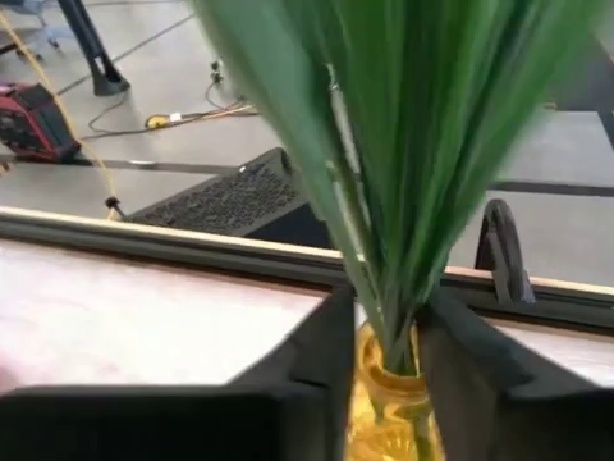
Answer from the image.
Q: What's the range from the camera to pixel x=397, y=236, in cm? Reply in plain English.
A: The camera's distance to pixel x=397, y=236 comes out to 8.5 centimeters.
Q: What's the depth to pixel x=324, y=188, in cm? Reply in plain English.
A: The camera is separated from pixel x=324, y=188 by 8.5 centimeters.
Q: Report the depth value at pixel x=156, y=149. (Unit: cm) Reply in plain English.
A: The range from the camera to pixel x=156, y=149 is 238.7 centimeters.
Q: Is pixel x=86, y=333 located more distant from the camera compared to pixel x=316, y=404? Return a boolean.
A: true
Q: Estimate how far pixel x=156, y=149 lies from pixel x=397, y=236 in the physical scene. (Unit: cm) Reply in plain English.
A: The distance of pixel x=397, y=236 from pixel x=156, y=149 is about 249.4 centimeters.
